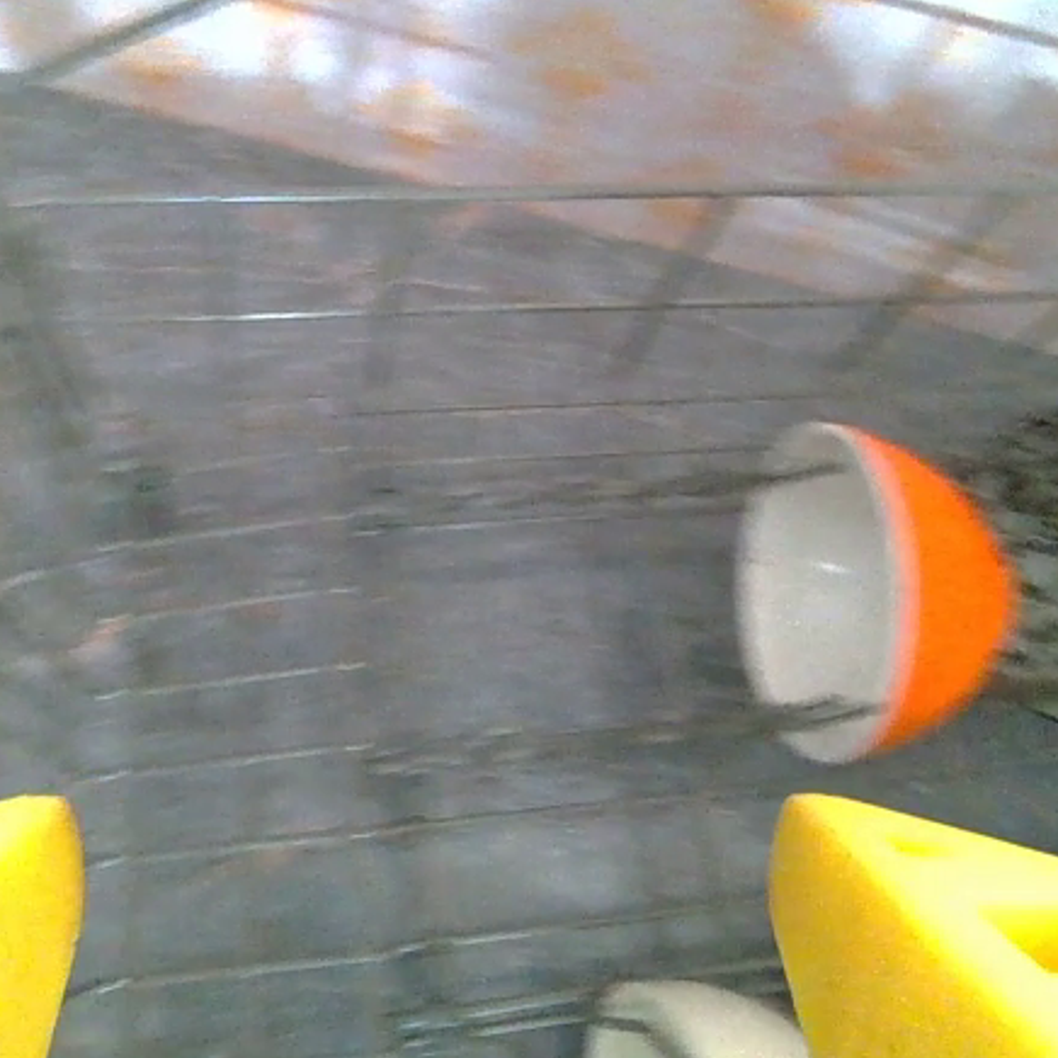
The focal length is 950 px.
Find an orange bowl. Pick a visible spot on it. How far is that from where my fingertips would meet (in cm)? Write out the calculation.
Where the fingertips would meet: at (428, 841), depth ≈ 9.3 cm
Orange bowl: at (918, 571), depth ≈ 28.3 cm
Forward = object depth - fingertip depth = 28.3 - 9.3 = 19.0 cm
Right of the fingertips ≈ 14.8 cm
Down from the fingertips ≈ -0.9 cm
Distance = sqrt(forward^2 + right^2 + down^2) = sqrt(19.0^2 + 14.8^2 + (-0.9)^2) = 24.1 cm
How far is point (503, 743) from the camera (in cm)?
39.7
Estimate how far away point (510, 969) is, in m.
0.362
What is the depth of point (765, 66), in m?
0.410
